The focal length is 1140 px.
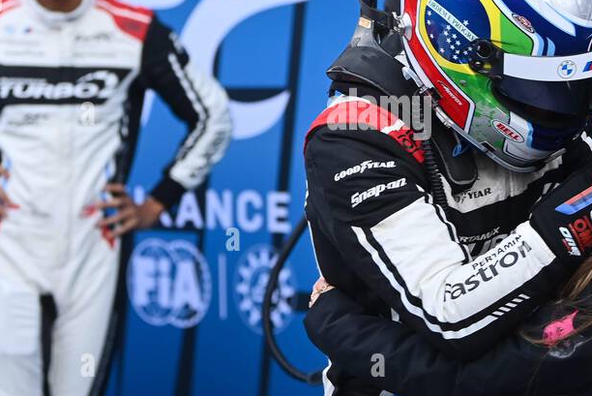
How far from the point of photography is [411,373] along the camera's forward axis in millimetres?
1700

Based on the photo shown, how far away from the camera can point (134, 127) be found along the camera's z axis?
4.33 m

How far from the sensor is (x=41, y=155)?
4.26 meters

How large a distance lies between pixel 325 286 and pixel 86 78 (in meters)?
2.49

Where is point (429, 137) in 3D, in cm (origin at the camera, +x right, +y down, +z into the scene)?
(22, -10, 190)

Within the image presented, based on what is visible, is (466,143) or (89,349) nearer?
(466,143)

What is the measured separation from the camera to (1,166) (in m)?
4.34

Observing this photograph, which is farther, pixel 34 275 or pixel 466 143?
pixel 34 275

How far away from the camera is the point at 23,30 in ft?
14.1

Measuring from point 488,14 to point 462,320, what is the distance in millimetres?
489

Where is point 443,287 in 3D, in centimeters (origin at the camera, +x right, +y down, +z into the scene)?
(21, 13, 165)

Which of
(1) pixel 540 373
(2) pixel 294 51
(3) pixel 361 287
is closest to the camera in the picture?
(1) pixel 540 373

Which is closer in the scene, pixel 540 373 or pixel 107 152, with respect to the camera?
pixel 540 373

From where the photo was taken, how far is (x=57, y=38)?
4.27 m

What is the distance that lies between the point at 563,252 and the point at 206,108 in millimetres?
2698

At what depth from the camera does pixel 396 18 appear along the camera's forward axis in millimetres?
1985

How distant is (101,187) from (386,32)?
2448mm

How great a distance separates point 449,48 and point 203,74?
2.48m

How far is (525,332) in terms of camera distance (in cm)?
165

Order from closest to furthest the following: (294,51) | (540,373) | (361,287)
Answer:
1. (540,373)
2. (361,287)
3. (294,51)

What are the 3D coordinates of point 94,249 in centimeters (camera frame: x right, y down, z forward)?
(-74, 19, 429)

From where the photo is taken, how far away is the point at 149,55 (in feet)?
14.0

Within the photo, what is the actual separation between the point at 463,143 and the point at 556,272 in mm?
388
